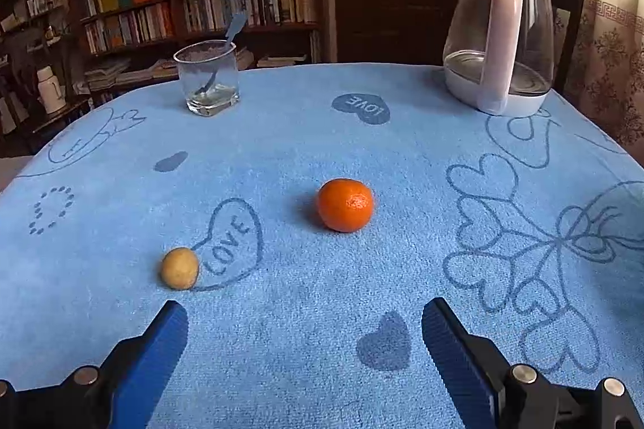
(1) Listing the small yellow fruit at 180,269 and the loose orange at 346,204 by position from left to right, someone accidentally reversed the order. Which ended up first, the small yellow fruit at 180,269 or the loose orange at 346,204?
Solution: the loose orange
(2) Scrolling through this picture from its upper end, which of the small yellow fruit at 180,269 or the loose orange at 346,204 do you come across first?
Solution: the loose orange
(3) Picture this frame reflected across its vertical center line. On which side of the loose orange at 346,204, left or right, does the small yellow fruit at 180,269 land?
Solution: right
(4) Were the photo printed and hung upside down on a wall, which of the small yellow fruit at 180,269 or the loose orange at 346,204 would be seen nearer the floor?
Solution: the loose orange
